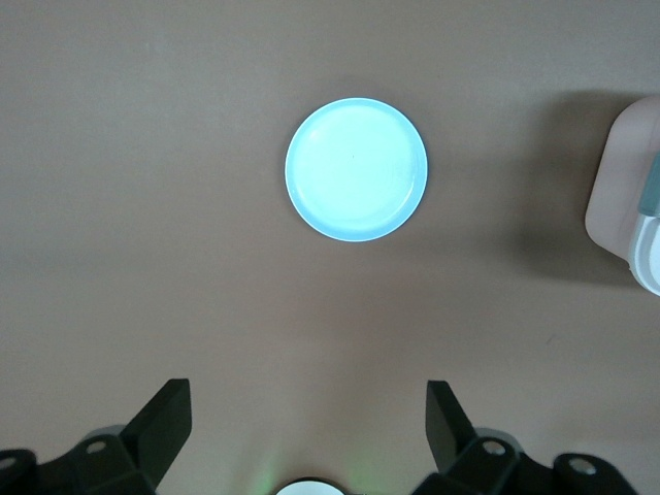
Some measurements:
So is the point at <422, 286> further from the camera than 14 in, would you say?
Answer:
Yes
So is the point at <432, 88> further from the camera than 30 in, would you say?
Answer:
No
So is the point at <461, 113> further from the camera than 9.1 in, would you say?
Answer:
Yes
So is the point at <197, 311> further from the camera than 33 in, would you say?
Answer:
No
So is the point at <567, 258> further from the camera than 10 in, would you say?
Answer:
Yes
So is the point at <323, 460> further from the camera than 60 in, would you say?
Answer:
No
